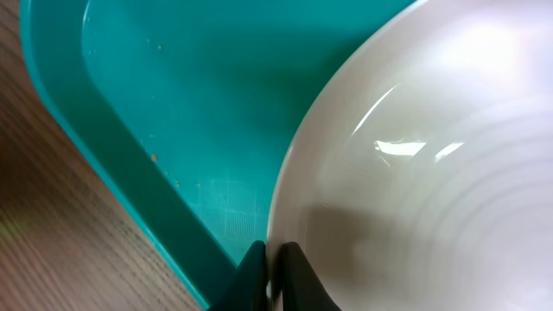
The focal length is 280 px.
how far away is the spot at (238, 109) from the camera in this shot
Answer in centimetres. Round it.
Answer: 12 cm
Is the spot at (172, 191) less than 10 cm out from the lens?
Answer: No
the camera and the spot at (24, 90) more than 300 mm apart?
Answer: No
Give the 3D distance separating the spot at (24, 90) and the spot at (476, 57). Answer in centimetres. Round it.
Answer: 20 cm
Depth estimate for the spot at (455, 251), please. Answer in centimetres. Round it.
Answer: 10 cm
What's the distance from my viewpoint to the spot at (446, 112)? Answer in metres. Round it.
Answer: 0.09 m
